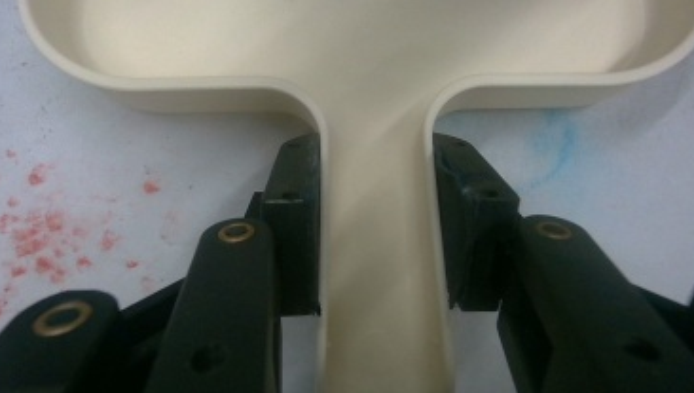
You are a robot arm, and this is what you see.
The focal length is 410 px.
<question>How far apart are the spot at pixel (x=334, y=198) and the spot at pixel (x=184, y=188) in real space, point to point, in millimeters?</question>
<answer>44 mm.</answer>
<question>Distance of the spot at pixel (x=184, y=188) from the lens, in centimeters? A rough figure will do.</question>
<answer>11 cm.</answer>
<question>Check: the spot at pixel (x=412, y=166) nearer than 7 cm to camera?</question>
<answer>No.</answer>
